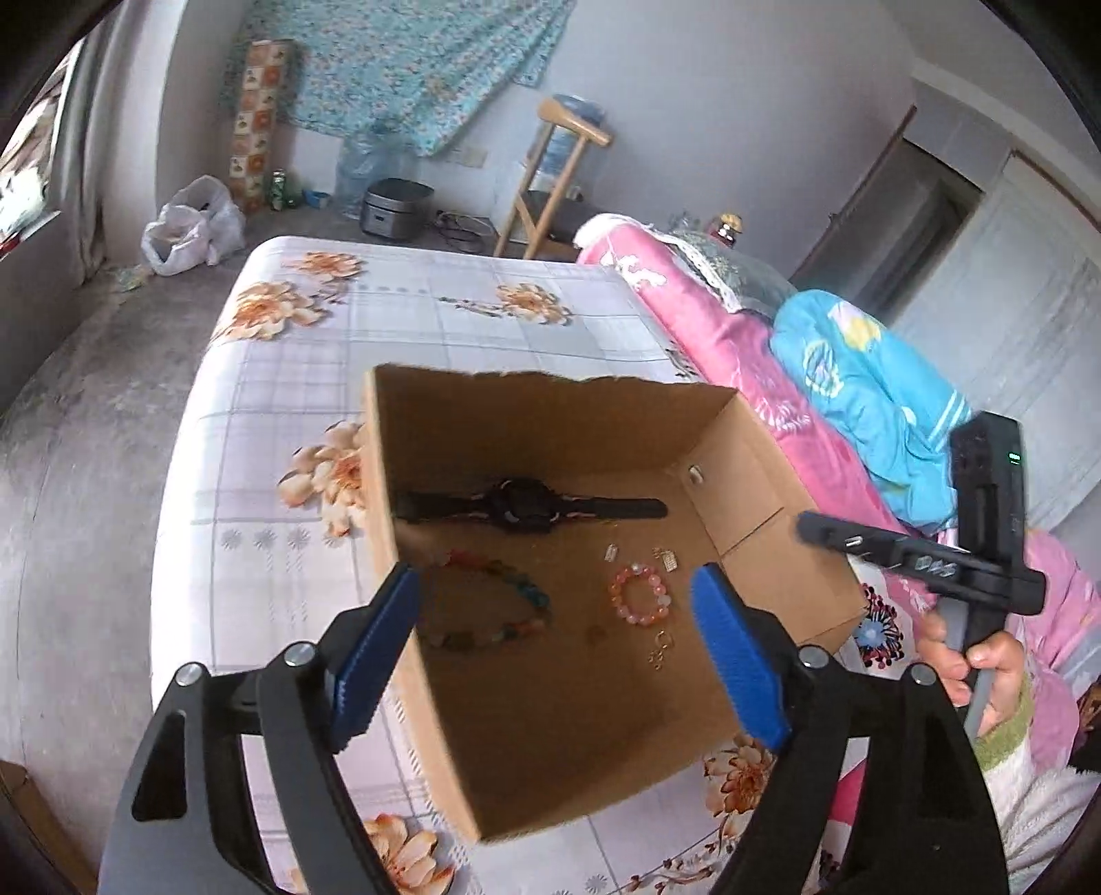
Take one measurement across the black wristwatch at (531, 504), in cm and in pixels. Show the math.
Actual size: about 4.3 cm
Edges: (531, 478), (531, 534)
Apparent size = 534 - 478 = 56 px
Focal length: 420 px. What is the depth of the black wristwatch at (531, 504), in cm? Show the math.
Distance from the camera = focal length * actual size / apparent size = 420 * 4.3 / 56 = 32.2 cm
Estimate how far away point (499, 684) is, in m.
0.23
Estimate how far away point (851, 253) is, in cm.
226.4
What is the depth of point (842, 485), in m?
0.51
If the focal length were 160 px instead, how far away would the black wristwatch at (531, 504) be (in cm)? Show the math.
Distance from the camera = focal length * actual size / apparent size = 160 * 4.3 / 56 = 12.3 cm
